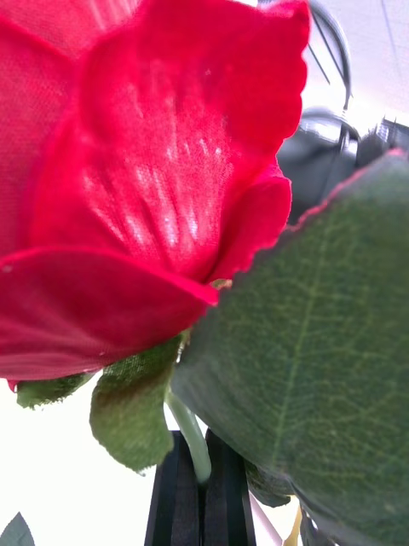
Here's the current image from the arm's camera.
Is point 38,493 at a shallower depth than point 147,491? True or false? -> True.
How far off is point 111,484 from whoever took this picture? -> 16.9 inches.
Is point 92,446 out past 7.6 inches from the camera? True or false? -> True.
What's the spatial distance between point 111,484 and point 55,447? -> 3.4 inches.
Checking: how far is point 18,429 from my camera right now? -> 16.3 inches.
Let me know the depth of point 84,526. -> 14.6 inches.
